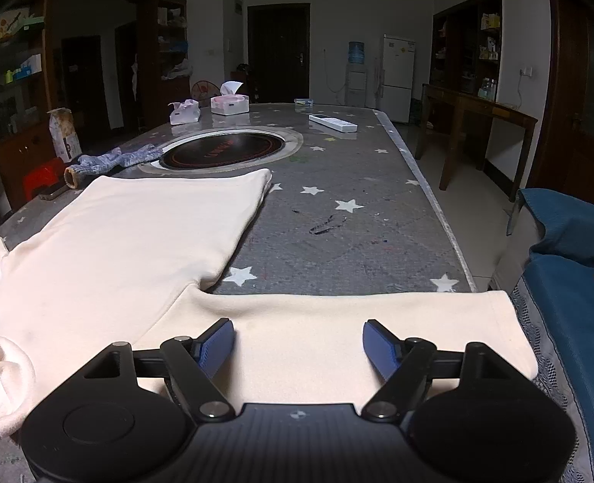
Give the depth of pixel column 66, row 226 relative to the camera. Give it in cm. Digits only. 26
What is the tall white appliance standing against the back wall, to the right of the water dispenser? Refrigerator
What's the z-distance of the star-printed tablecloth @ column 355, row 229 from the camera (cm)? Digits only. 26
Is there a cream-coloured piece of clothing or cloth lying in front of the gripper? Yes, there is.
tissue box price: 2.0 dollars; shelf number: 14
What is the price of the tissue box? The tissue box costs 2.0 dollars.
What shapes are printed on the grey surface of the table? White stars
